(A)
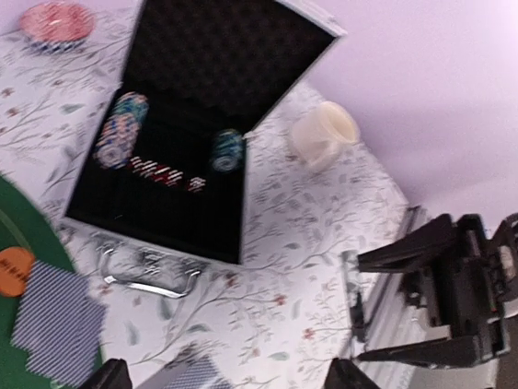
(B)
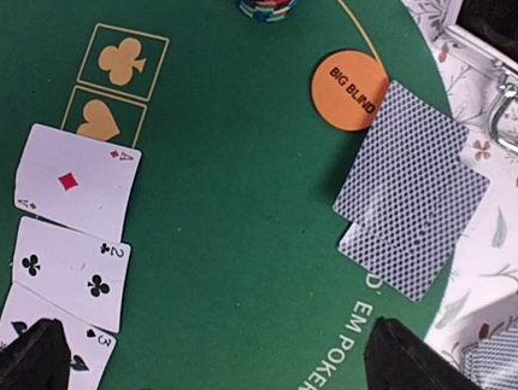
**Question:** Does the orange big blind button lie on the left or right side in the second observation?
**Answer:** right

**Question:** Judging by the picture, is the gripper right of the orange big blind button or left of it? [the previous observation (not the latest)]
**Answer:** right

